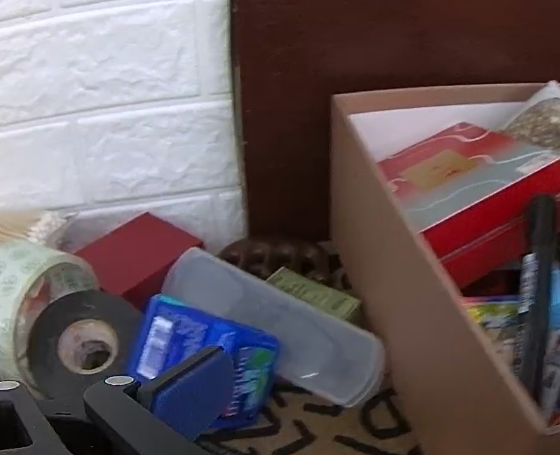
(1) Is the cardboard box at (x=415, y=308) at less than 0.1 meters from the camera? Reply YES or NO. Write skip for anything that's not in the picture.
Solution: NO
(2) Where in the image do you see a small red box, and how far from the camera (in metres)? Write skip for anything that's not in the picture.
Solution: (x=134, y=259), 0.361 meters
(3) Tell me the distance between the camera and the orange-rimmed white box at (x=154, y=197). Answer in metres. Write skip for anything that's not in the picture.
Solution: skip
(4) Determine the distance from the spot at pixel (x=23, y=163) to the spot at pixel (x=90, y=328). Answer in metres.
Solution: 0.154 meters
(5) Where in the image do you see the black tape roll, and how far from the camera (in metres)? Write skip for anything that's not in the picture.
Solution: (x=80, y=344), 0.290 meters
